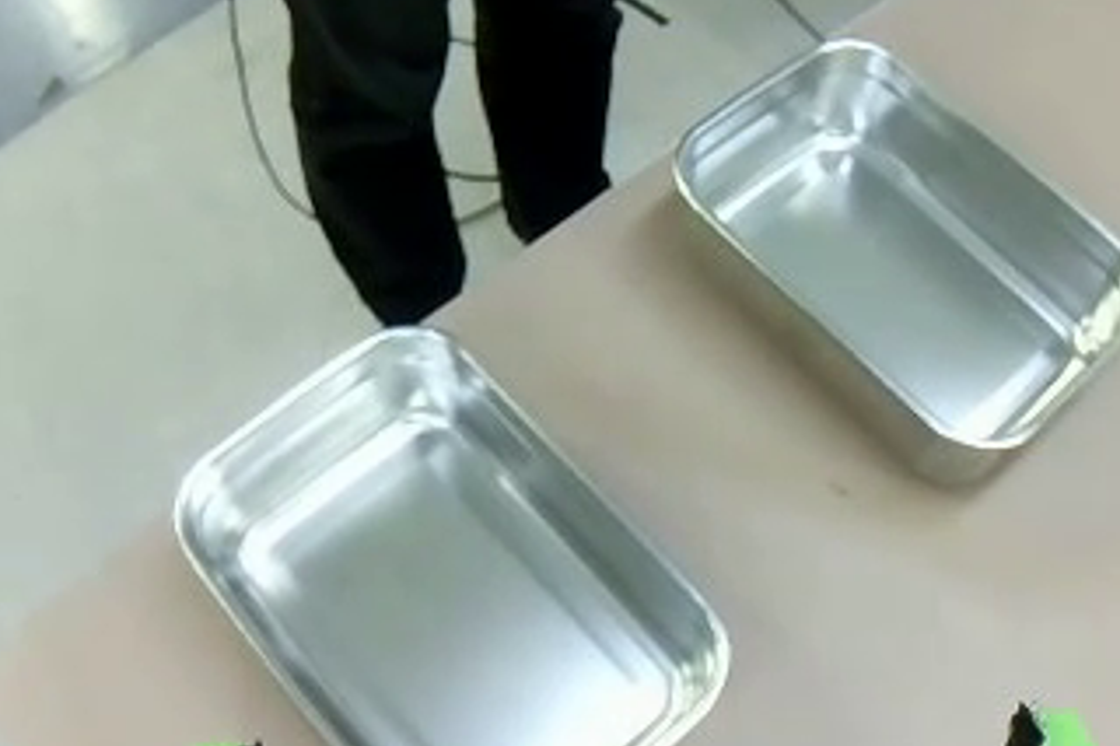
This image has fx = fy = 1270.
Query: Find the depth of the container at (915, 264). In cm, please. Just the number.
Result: 54.5
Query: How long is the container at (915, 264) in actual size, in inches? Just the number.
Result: 7.4
